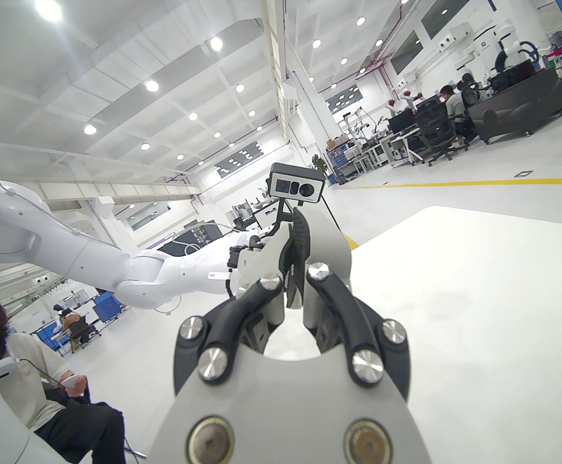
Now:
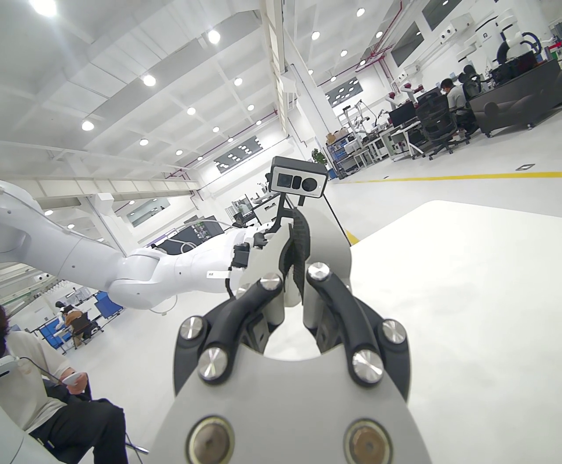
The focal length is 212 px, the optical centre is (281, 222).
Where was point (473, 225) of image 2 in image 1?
[471, 231]
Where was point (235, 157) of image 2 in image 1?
[235, 162]
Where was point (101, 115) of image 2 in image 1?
[104, 119]
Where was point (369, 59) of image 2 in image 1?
[368, 67]
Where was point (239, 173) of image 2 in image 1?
[240, 178]
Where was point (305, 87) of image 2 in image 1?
[306, 94]
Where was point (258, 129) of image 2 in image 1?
[259, 134]
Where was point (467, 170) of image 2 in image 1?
[466, 176]
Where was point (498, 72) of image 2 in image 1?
[497, 80]
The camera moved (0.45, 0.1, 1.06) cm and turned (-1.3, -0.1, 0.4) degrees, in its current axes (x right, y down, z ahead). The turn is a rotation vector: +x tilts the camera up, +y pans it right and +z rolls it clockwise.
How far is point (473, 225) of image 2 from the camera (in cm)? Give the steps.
Match in image 1: (471, 231)
Lens distortion: too large to triangulate
Estimated depth: about 37.3 cm
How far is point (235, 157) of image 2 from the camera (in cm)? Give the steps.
Match in image 1: (235, 162)
Lens distortion: small
Without the rotation = (235, 162) rotated by (1.3, 0.1, -0.4) degrees = (235, 157)
Shift in x = 235 - 235 = 0 px, too small to triangulate
Estimated depth: about 625.1 cm
